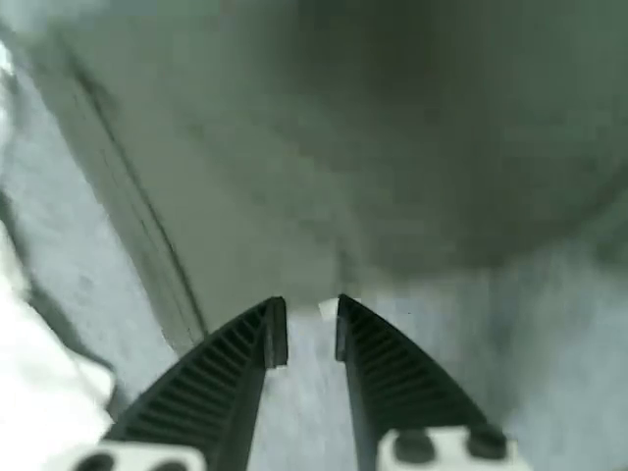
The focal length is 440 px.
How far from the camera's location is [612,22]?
0.186 metres

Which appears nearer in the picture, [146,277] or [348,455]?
[146,277]

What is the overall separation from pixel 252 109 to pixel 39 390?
171mm

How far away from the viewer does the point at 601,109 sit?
196 mm

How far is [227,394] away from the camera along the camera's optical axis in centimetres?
9.2

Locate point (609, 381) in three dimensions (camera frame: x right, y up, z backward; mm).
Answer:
(162, -79, -241)

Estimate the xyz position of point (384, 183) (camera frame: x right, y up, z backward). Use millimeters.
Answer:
(34, 25, -208)

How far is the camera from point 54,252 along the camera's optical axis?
0.221 m

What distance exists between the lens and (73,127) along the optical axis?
202 mm

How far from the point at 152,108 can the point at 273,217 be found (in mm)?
73

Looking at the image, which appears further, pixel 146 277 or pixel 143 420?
pixel 146 277

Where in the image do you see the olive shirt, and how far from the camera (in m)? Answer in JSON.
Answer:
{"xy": [343, 128], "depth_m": 0.201}

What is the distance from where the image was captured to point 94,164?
207mm

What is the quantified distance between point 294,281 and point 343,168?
0.062 metres

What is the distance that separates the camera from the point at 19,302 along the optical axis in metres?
0.212

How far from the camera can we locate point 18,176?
0.209 metres

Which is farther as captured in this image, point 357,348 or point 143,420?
point 357,348

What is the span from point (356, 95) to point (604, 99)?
109 mm
